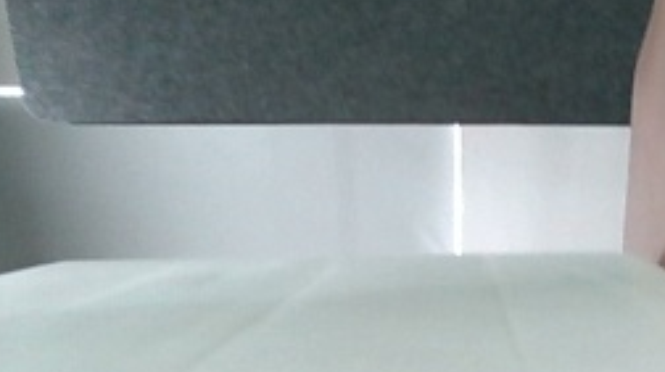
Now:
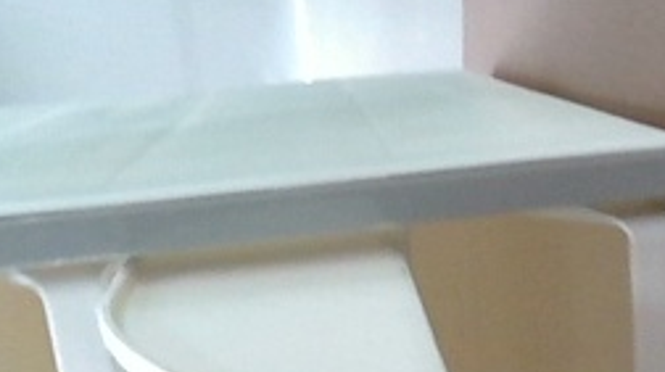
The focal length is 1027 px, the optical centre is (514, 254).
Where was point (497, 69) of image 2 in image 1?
out of view
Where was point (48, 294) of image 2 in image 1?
out of view
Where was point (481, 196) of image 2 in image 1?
out of view
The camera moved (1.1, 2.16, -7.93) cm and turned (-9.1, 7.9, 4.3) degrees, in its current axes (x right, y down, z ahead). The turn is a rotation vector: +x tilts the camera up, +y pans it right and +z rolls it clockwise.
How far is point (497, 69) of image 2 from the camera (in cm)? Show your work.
Match in image 1: out of view, so can't triangulate
Depth by eye ≈ 55.9 cm
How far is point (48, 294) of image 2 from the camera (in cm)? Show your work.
Match in image 1: out of view, so can't triangulate
Depth by eye ≈ 22.0 cm
